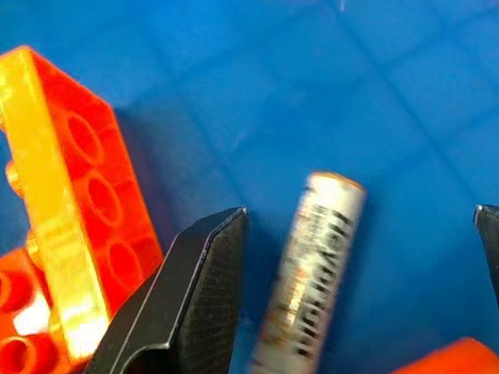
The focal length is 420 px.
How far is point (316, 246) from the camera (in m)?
0.097
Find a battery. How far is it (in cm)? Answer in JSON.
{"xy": [288, 347], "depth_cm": 9.2}
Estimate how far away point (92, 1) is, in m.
0.131
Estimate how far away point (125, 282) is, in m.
0.089
